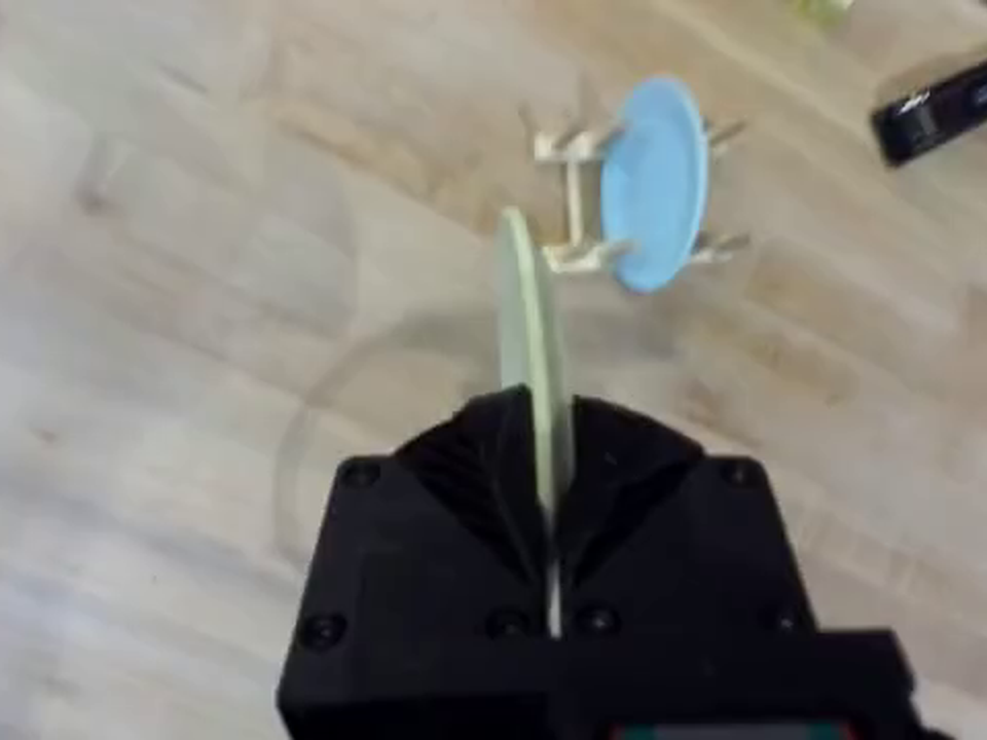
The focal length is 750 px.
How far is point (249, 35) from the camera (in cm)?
43.1
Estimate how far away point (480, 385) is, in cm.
47.1
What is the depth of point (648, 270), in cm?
42.3
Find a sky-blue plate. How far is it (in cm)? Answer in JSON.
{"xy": [654, 161], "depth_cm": 41.9}
